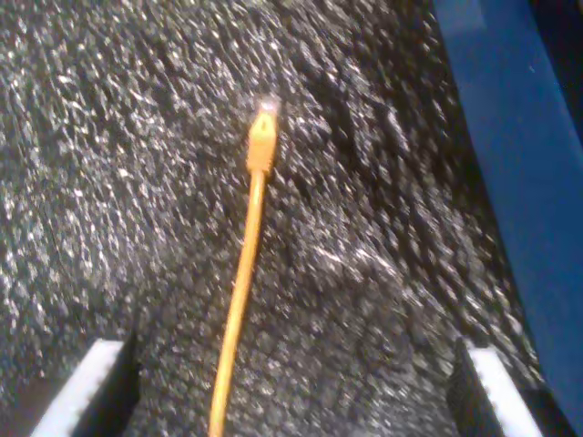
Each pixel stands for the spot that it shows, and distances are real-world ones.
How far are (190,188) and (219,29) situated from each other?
0.255 ft

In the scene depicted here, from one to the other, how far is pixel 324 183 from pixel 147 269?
9.2 cm

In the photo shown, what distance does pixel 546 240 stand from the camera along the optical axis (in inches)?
11.85

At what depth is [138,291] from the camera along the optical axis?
25.4 centimetres

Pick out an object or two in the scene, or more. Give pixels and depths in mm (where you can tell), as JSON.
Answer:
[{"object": "cable", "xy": [239, 301]}, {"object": "plug", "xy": [266, 107], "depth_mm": 265}]

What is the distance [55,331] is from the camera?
25.0 cm

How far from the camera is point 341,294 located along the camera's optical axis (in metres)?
0.261

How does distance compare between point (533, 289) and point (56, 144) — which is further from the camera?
point (533, 289)

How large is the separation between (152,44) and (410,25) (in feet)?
0.410

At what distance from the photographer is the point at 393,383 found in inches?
10.20

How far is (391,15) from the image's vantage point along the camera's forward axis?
0.274 m

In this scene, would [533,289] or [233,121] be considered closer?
[233,121]

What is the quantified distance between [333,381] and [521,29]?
0.217m

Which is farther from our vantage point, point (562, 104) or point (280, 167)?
point (562, 104)

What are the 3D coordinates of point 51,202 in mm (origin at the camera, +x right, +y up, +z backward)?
(-112, 6, -254)

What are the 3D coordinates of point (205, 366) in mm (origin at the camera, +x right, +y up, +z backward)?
(-42, -68, -253)

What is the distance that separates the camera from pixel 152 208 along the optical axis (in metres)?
0.258

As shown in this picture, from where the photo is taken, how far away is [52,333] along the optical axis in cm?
25.0
